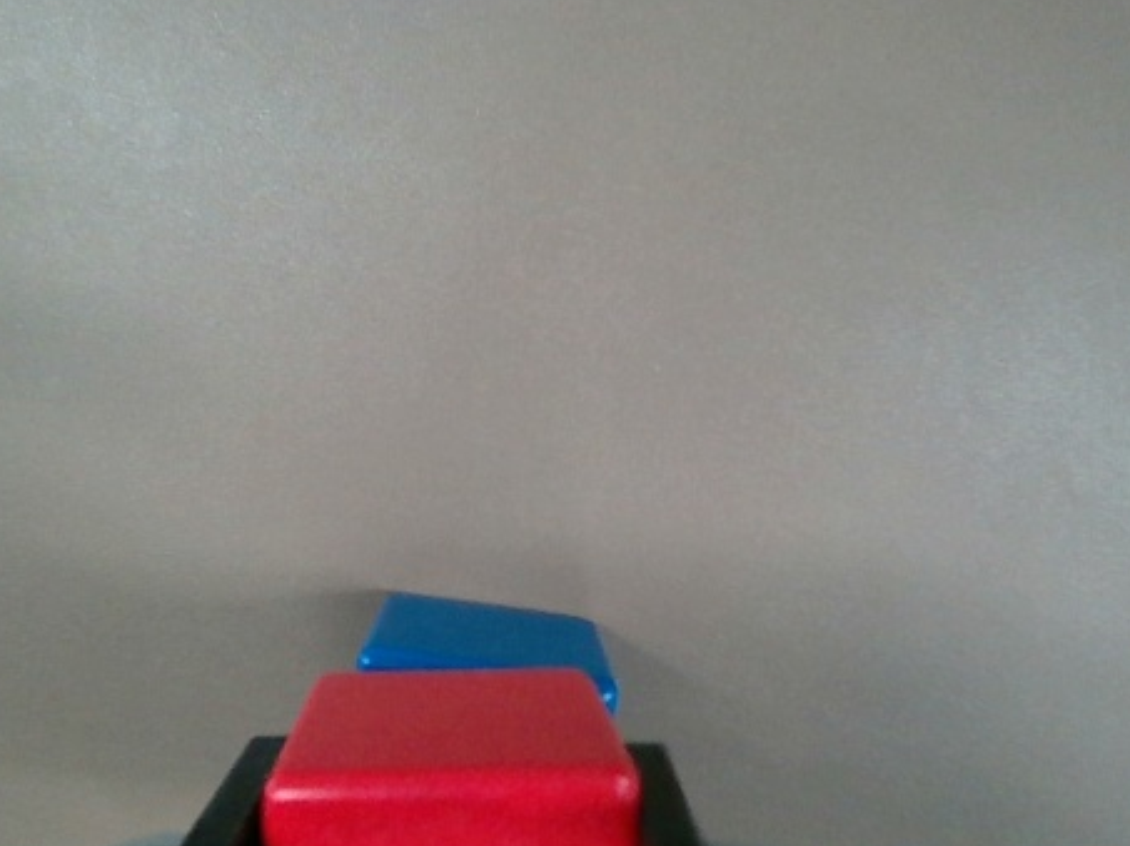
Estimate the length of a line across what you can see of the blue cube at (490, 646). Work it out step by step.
Real size ≈ 5.0 cm
Opposite edges: (373, 626), (611, 668)
Size in the image = sqrt((611 - 373)^2 + (668 - 626)^2) = 242 px
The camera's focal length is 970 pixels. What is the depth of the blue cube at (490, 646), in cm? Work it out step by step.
Depth = focal length * real size / size in the image = 970 * 5.0 / 242 = 20.0 cm
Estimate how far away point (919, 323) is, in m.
0.226
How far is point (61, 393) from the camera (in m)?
0.219
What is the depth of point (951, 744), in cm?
23.3
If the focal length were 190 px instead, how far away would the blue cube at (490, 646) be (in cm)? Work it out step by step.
Depth = focal length * real size / size in the image = 190 * 5.0 / 242 = 3.9 cm
